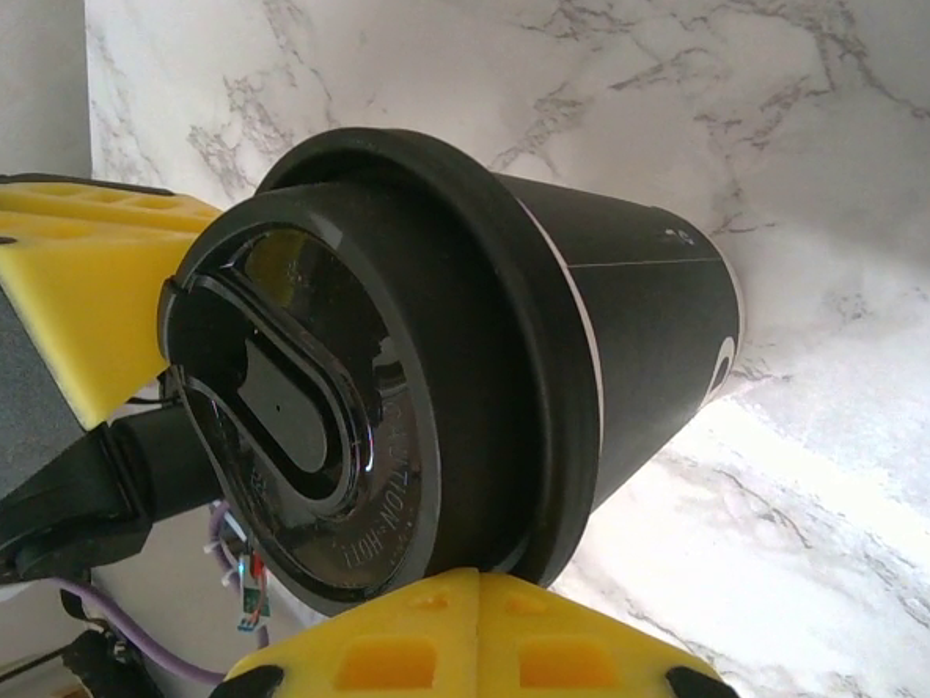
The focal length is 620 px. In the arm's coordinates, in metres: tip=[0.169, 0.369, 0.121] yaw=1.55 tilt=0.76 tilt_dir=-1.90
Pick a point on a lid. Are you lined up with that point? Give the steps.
Lid: at (316, 406)
Going straight down, the gripper lands at: (746, 427)
Error right in the image ≈ -0.019 m
Error up in the image ≈ 0.030 m
Image right, in the arm's axes = (cos(yaw), sin(yaw)) = (cos(1.55), sin(1.55)) = (0.021, 1.000)
Image up, in the arm's axes = (-sin(yaw), cos(yaw)) = (-1.000, 0.021)
Move = error right × image right + error up × image up = -0.019 × (0.021, 1.000) + 0.030 × (-1.000, 0.021) = (-0.030, -0.018) m
Goal = tip + move = (0.169, 0.369) + (-0.030, -0.018) = (0.139, 0.351) m
Length of the move = √((-0.030)² + (-0.018)²) = 0.035 m
Lined up (within 0.02 m)? 0.035 ≥ 0.02, so no
